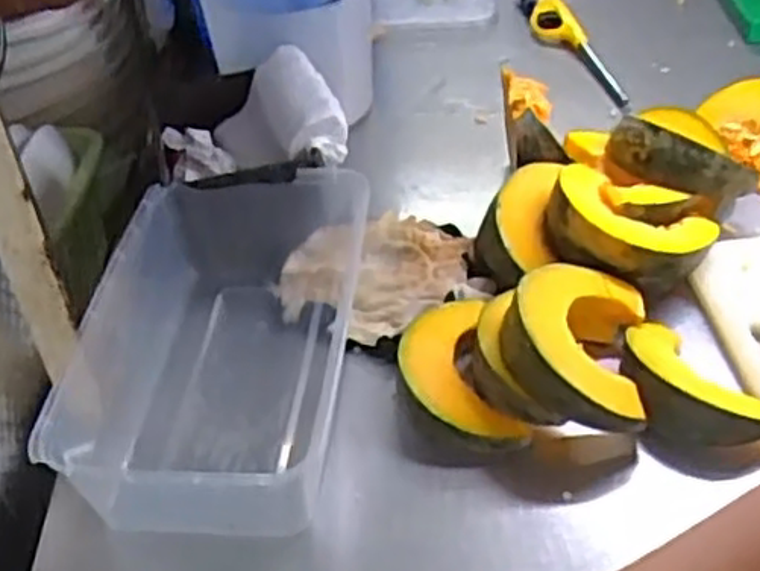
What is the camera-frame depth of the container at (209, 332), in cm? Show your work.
Opposite edges: (184, 184), (184, 533)
Actual span across the line of sight ≈ 22.4 cm
Apparent span = 533 − 184 = 349 px
Focal length ≈ 950 px
Depth = focal length × actual span ÷ apparent span = 950 × 22.4 ÷ 349 = 61.0 cm
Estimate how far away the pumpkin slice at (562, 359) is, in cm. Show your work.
Opposite edges: (577, 265), (577, 422)
Actual span across the line of sight ≈ 10.0 cm
Apparent span = 422 − 265 = 157 px
Depth = focal length × actual span ÷ apparent span = 950 × 10.0 ÷ 157 = 60.5 cm
